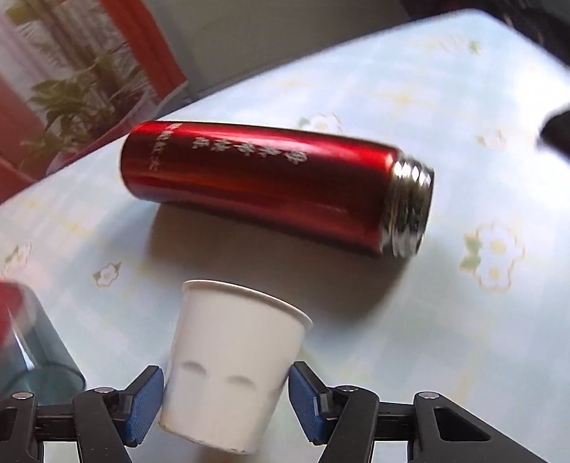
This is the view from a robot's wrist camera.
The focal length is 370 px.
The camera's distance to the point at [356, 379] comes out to 181 millimetres.
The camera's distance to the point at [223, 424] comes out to 114 millimetres.
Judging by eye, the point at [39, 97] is 690 millimetres from the camera.
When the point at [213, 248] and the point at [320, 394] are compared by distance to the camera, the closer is the point at [320, 394].
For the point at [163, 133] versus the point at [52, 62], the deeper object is the point at [52, 62].
